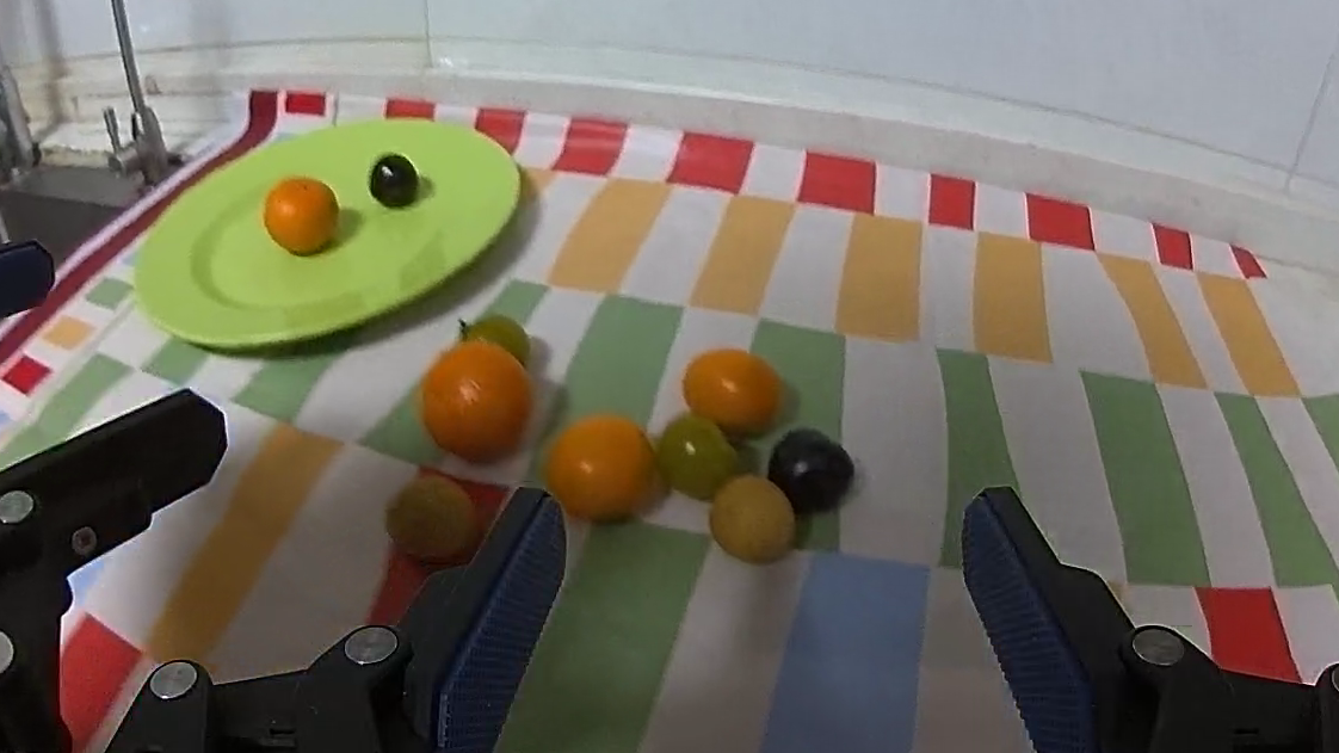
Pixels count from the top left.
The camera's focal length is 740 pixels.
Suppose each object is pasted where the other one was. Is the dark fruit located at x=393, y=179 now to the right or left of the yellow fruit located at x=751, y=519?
right
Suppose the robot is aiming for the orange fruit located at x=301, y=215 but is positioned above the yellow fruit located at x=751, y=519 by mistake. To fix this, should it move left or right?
left
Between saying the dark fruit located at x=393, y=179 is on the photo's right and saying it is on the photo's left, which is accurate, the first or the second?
the second
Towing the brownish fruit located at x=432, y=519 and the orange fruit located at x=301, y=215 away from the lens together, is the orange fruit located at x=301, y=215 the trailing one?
no
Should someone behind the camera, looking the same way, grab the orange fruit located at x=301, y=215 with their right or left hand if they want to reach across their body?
right
